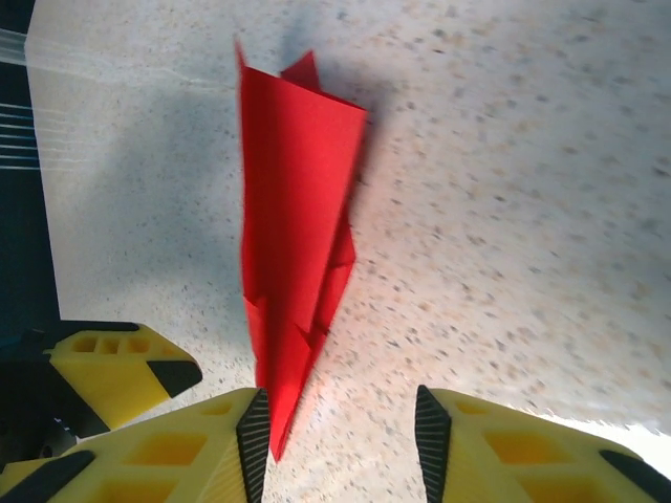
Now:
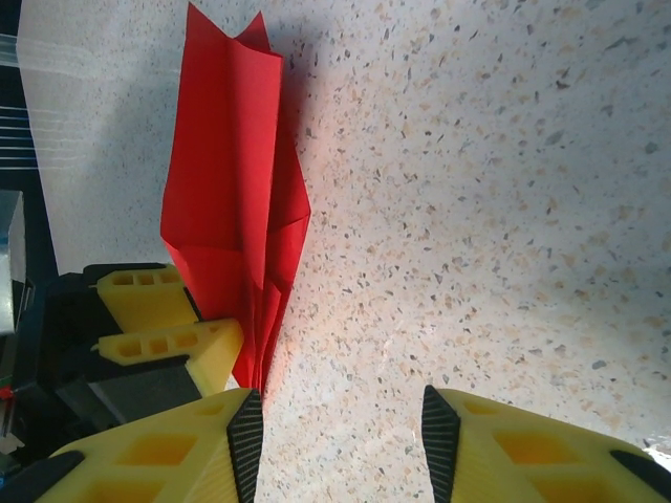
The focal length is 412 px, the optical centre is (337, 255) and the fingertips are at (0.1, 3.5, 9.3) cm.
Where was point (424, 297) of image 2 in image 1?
[482, 362]
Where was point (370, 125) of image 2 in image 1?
[433, 181]
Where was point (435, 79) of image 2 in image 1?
[513, 146]
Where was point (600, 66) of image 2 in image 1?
out of view
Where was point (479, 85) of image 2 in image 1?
[564, 159]
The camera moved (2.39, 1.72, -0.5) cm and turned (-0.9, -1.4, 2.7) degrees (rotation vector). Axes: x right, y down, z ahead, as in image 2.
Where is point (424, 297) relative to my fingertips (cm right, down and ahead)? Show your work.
Match in image 1: (482, 362)
Lens distortion: small
With the camera's turn undone = (482, 362) rotated by (0.9, 1.4, -2.7) degrees = (498, 349)
Parallax in x = 498 - 424 = 74 px
Pixels from centre = 498 - 337 = 161 px
Depth = (focal length * move right - pixels from centre * move ahead) / parallax = (412 * 2.39 - 161 * (-0.5)) / 74 = (984.68 - (-80.5)) / 74 = 1065.18 / 74 = 14.4 cm
Right of the camera = (x - centre x) * depth / focal length = (424 - 337) * 14.4 / 412 = 3.0 cm
Down from the camera = (y - centre y) * depth / focal length = (297 - 255) * 14.4 / 412 = 1.5 cm
From the fingertips = (right, down, depth) - fingertips = (3.0, 1.5, 14.4) - (0.1, 3.5, 9.3) = (2.9, -2.0, 5.1) cm
If I closed now, would that point be between the fingertips? no
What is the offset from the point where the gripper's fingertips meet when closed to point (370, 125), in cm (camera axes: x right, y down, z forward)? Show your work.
Match in image 1: (433, 181)
Lens distortion: small
With the camera's turn undone = (433, 181) rotated by (0.9, 1.4, -2.7) degrees = (440, 169)
Parallax in x = 440 - 370 = 70 px
Pixels from centre = 440 - 337 = 103 px
Depth = (focal length * move right - pixels from centre * move ahead) / parallax = (412 * 2.39 - 103 * (-0.5)) / 70 = (984.68 - (-51.5)) / 70 = 1036.18 / 70 = 14.8 cm
Right of the camera = (x - centre x) * depth / focal length = (370 - 337) * 14.8 / 412 = 1.2 cm
Down from the camera = (y - centre y) * depth / focal length = (125 - 255) * 14.8 / 412 = -4.7 cm
From the fingertips = (right, down, depth) - fingertips = (1.2, -4.7, 14.8) - (0.1, 3.5, 9.3) = (1.1, -8.2, 5.5) cm
If I closed now, would that point be between the fingertips? no
